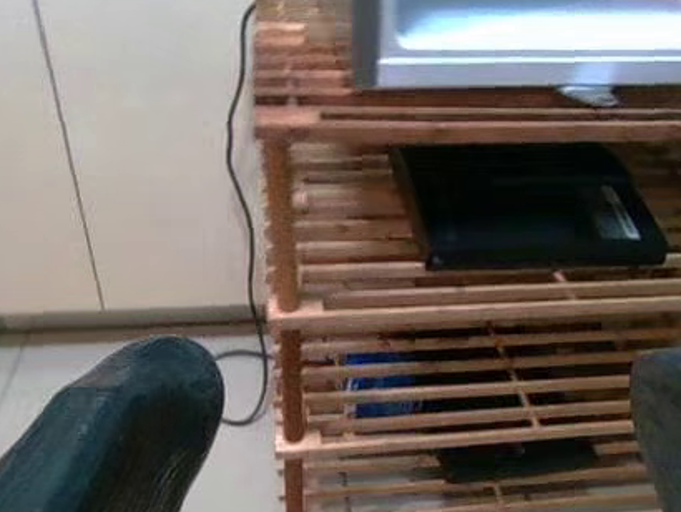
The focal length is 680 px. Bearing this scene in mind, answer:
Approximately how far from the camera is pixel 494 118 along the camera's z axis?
0.529m

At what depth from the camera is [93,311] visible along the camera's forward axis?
116.3cm

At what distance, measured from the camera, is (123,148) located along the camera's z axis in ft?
3.263

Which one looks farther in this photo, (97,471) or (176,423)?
(176,423)

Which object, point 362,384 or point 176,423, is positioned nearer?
point 176,423

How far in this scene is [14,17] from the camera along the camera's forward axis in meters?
0.891

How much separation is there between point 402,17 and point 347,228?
0.764 feet

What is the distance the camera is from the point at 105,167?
1008 millimetres

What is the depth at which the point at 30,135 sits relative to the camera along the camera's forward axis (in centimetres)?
97.4

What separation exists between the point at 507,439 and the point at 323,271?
28.7cm

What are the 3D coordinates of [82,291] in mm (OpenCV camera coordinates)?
(-425, 61, 1129)

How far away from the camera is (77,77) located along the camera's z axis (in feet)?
3.073

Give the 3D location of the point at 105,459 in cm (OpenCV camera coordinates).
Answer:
(-2.3, 2.0, 6.6)

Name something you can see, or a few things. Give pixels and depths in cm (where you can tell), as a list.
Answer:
- black cable (243, 206)
- slatted wooden rack (495, 308): 61.7 cm

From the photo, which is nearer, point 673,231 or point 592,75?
point 592,75

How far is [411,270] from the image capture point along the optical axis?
2.230 ft

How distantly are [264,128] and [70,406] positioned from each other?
1.461ft

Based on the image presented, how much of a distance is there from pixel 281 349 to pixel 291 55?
277mm
